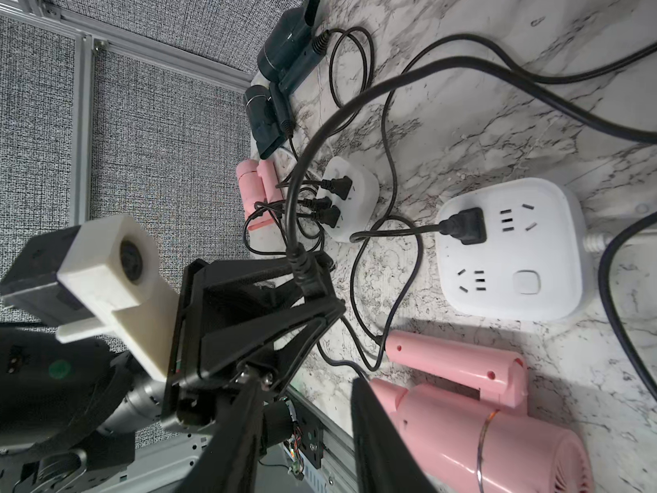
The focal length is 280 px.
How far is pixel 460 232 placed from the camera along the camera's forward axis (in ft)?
0.744

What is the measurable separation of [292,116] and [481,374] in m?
0.503

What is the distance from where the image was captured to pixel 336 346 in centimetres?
44.2

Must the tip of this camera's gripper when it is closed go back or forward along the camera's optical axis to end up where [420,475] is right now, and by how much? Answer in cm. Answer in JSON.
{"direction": "back", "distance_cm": 3.6}

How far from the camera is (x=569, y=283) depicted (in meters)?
0.195

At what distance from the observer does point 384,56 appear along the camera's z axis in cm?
36.2

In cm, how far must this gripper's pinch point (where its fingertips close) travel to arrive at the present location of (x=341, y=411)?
38.3

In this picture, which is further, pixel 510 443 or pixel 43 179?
pixel 43 179

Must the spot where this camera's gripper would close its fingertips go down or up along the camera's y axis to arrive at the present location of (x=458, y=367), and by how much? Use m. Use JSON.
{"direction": "down", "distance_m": 0.049}

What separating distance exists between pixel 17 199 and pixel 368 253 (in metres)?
0.745

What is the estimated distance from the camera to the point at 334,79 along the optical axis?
1.469 ft

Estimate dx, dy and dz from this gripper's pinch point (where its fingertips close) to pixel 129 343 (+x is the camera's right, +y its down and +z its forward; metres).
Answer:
(-0.090, -0.004, 0.032)

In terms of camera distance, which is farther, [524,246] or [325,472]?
[325,472]

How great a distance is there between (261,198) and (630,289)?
54.3 centimetres

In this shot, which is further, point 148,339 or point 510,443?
point 510,443

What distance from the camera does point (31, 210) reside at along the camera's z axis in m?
0.549

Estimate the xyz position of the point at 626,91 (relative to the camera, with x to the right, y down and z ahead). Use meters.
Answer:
(0.196, -0.096, 0.196)

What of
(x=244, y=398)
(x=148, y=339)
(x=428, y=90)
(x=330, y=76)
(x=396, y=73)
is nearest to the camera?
(x=244, y=398)

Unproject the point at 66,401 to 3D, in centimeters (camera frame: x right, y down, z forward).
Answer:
(-14.9, 8.2, 14.7)

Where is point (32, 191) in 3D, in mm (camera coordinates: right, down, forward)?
(-649, -112, 550)

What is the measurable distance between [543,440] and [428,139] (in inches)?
10.22

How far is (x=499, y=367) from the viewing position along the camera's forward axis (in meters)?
0.226

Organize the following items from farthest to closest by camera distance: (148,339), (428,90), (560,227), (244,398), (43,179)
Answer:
(43,179)
(428,90)
(560,227)
(148,339)
(244,398)

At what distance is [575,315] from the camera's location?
0.710 feet

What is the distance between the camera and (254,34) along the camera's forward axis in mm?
671

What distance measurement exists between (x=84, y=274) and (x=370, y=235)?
27.8 centimetres

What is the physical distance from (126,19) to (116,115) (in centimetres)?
20.8
